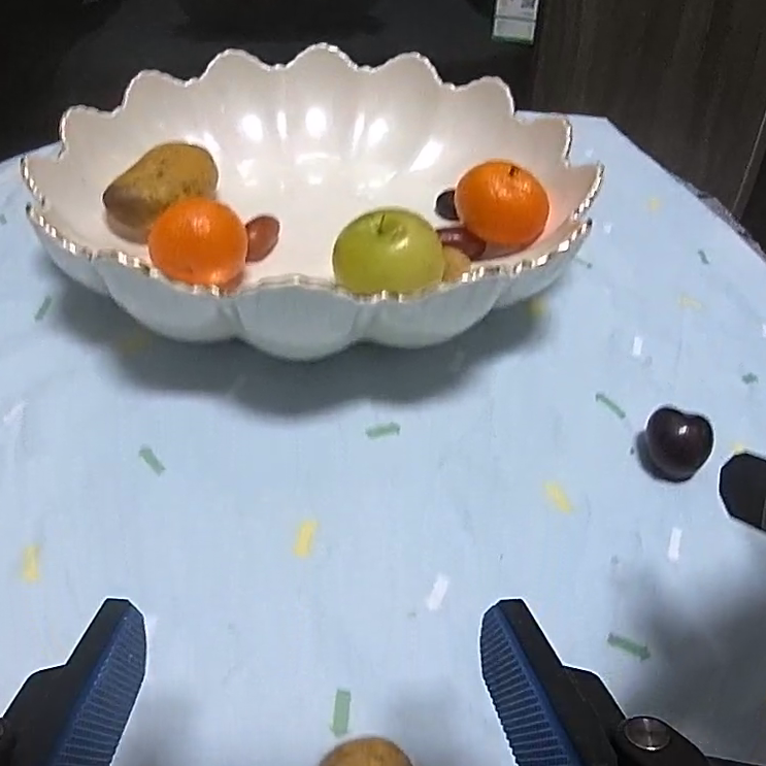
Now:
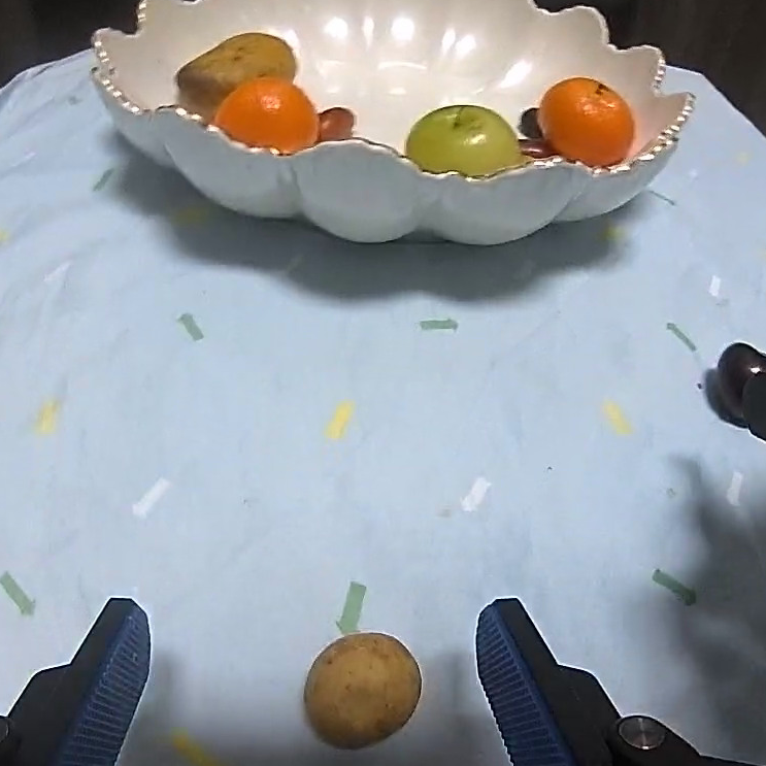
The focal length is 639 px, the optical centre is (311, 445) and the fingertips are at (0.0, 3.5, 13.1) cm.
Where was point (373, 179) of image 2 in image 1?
[312, 311]
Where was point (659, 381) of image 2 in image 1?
[594, 455]
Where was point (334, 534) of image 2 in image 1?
[315, 647]
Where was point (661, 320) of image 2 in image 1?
[590, 391]
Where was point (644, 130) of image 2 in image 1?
[558, 206]
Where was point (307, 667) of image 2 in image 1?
out of view
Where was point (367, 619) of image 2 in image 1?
[357, 722]
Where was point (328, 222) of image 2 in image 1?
[269, 346]
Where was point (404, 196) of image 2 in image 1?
[342, 319]
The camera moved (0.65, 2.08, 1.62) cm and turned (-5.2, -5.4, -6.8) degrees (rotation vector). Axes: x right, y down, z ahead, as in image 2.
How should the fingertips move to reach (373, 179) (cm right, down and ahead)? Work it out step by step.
In image 1: (312, 311)
Lens distortion: too large to triangulate
Estimated depth ≈ 18.2 cm
Right of the camera ≈ 1.9 cm
Down from the camera ≈ -8.1 cm
From the fingertips = (right, down, depth) − fingertips = (1.9, -8.1, 18.2) − (0.0, 3.5, 13.1) = (1.9, -11.6, 5.1) cm
If I closed now, would that point be between the fingertips? no
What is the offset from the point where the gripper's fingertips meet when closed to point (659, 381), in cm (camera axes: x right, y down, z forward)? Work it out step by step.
In image 1: (594, 455)
Lens distortion: too large to triangulate
Estimated depth ≈ 20.9 cm
Right of the camera ≈ 12.8 cm
Down from the camera ≈ -2.3 cm
From the fingertips = (right, down, depth) − fingertips = (12.8, -2.3, 20.9) − (0.0, 3.5, 13.1) = (12.8, -5.8, 7.8) cm
If I closed now, would that point be between the fingertips? no
